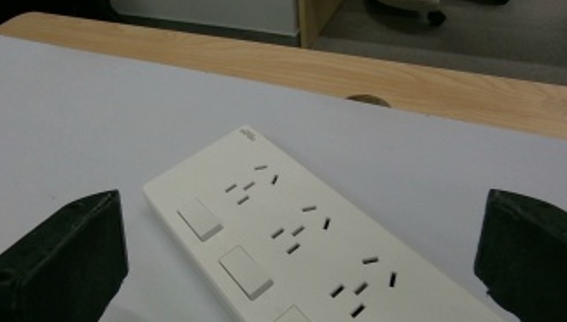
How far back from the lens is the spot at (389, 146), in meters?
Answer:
0.27 m
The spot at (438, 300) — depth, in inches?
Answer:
7 in
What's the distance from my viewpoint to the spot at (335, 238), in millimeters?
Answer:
194 mm
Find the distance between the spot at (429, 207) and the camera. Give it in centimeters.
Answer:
23 cm
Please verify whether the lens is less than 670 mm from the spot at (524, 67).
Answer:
nope
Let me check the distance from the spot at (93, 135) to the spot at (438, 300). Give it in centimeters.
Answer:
28 cm
